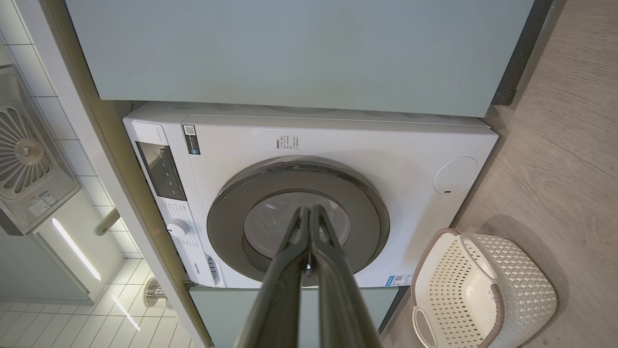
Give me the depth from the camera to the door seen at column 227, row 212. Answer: The camera sees the door seen at column 227, row 212 at a depth of 59.3 centimetres.
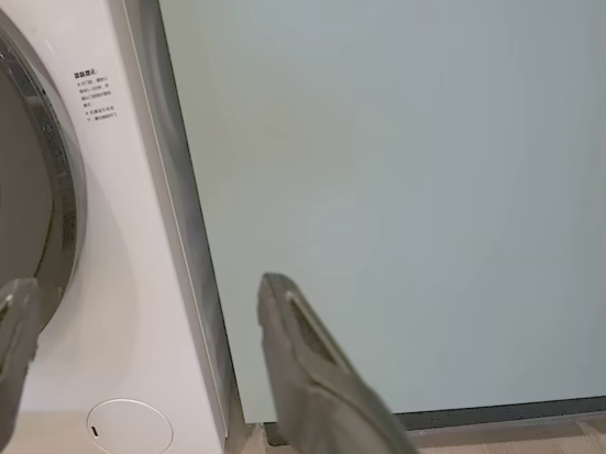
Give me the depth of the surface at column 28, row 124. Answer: The camera sees the surface at column 28, row 124 at a depth of 43.3 centimetres.
